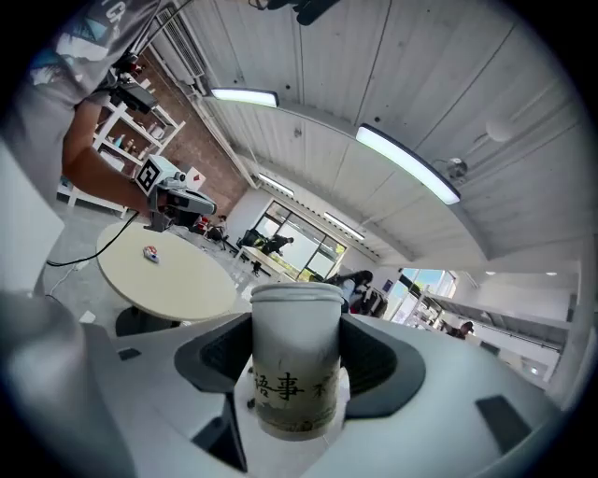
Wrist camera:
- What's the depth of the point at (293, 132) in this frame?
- Roughly 208.7 cm.
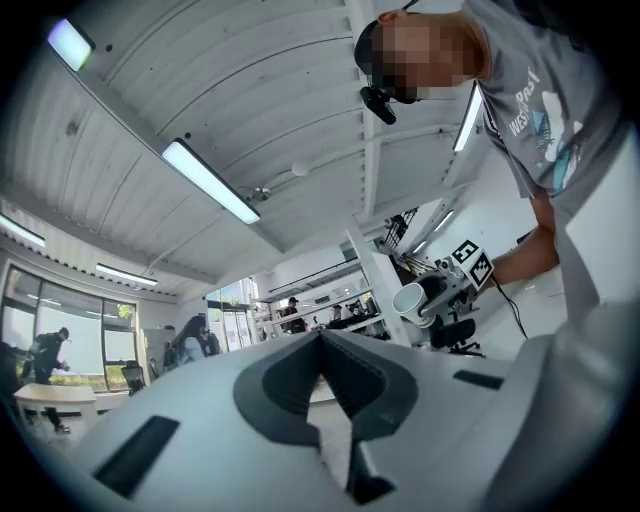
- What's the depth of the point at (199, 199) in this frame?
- Roughly 159.4 cm.
